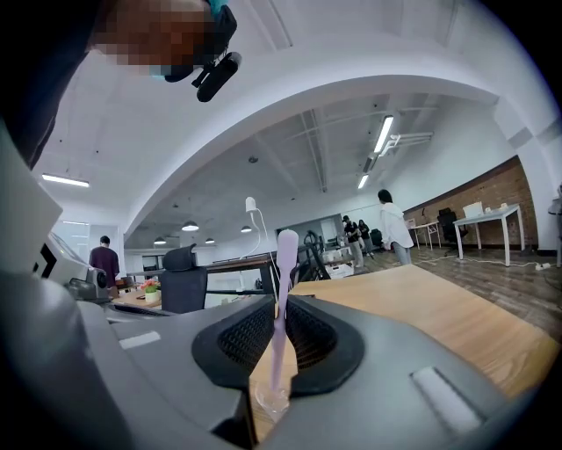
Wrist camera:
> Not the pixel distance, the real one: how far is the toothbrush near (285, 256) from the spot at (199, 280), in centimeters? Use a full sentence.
distance from the toothbrush near (285, 256) to the spot at (199, 280) is roughly 77.0cm
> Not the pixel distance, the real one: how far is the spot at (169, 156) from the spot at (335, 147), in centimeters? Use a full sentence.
distance from the spot at (169, 156) to the spot at (335, 147) is roughly 354.1cm
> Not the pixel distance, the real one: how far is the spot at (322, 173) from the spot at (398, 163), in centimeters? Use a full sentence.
distance from the spot at (322, 173) to the spot at (398, 163) is roughly 255.3cm
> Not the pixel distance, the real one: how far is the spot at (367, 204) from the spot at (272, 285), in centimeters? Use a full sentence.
distance from the spot at (367, 204) to the spot at (272, 285) is roughly 504.8cm
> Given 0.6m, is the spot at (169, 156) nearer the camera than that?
No
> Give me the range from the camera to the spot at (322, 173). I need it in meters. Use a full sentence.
The spot at (322, 173) is at a depth of 4.057m.
